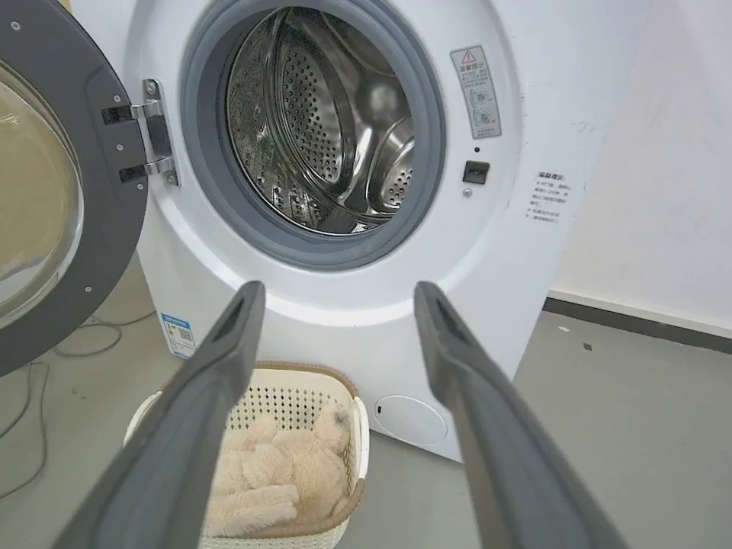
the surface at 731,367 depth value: 86cm
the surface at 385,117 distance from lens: 76cm
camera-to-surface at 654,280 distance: 86cm
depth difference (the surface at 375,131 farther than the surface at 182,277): 17cm
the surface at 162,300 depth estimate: 65cm
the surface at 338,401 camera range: 58cm
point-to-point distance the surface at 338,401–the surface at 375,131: 53cm
